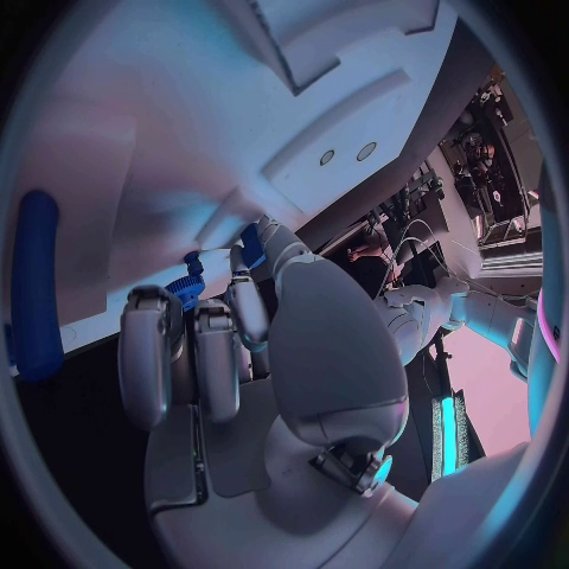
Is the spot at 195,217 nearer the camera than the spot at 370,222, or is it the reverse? the spot at 195,217
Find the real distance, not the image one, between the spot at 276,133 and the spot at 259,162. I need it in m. about 0.019 metres
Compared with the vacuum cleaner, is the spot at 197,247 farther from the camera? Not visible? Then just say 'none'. none
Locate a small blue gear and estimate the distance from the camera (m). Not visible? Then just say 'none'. 184,288, 0.152 metres
